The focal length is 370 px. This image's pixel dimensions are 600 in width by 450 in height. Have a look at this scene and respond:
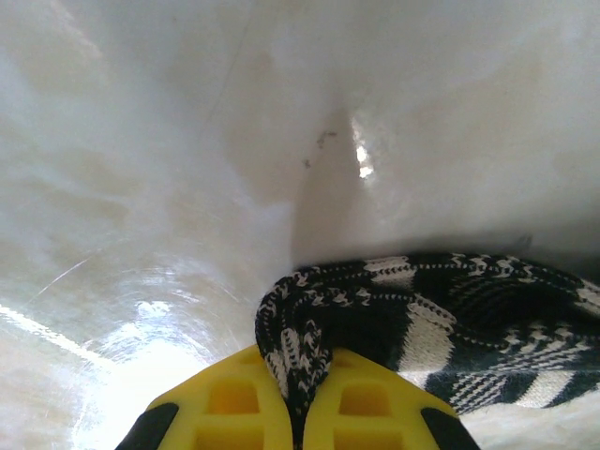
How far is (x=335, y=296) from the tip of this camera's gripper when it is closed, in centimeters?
2.3

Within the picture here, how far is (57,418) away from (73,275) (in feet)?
0.287

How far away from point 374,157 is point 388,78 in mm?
15

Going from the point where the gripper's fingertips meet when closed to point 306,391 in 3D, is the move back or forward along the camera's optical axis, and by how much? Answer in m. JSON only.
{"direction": "back", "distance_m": 0.027}

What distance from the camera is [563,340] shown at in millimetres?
87

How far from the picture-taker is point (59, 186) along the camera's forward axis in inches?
2.54

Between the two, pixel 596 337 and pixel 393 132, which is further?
pixel 596 337

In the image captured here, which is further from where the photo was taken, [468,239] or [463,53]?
[468,239]

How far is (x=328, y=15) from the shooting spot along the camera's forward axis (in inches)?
1.97

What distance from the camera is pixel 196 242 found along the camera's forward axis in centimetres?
7.7

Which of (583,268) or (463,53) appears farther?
(583,268)

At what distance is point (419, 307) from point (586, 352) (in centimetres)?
4.6

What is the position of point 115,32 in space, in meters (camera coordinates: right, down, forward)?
(-0.024, -0.026, 0.049)

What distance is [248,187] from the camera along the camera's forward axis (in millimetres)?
69

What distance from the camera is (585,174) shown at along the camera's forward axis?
75 millimetres

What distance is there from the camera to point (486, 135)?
0.066 meters

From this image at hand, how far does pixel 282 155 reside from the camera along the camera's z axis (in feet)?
0.213

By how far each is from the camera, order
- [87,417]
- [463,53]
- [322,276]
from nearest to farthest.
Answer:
[463,53] < [322,276] < [87,417]

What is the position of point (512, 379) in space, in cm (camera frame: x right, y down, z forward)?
(6.7, 4.6, 11.2)

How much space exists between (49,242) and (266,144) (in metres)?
0.049

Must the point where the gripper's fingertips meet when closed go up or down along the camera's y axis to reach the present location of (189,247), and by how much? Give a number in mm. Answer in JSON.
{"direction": "up", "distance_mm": 30}

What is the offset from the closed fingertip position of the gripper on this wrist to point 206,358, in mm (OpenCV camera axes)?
(-27, 6, 19)

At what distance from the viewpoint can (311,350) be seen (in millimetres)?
77

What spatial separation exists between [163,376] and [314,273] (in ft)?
0.224

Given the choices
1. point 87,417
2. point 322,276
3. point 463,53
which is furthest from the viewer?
point 87,417

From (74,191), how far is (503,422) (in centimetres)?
22.1

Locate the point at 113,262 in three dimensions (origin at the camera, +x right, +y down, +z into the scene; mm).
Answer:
(-39, 7, 79)
